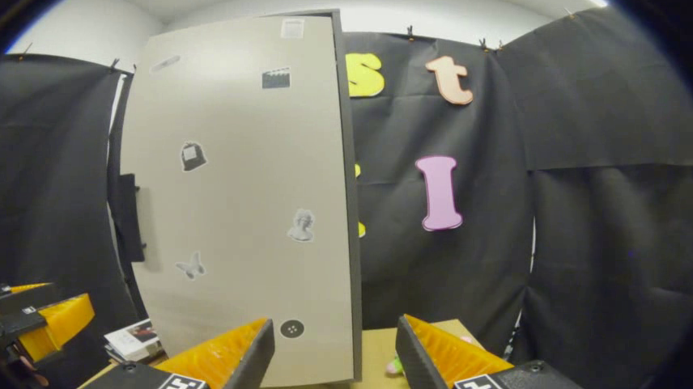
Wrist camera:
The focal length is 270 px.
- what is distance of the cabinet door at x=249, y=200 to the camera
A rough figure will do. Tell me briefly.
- The cabinet door at x=249, y=200 sits about 365 mm away.
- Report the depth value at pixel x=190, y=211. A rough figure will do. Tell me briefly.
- 343 mm or so.
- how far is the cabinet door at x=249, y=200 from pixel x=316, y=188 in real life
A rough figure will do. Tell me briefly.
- Straight line: 103 mm.
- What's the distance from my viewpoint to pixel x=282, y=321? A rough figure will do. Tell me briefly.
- That's 373 mm.
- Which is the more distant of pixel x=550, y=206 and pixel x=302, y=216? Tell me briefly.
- That's pixel x=550, y=206.
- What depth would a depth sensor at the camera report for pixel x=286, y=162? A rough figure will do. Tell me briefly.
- 379 mm, roughly.
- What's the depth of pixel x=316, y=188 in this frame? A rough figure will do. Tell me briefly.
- Approximately 389 mm.
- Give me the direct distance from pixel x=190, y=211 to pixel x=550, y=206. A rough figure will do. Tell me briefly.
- They're about 1179 mm apart.
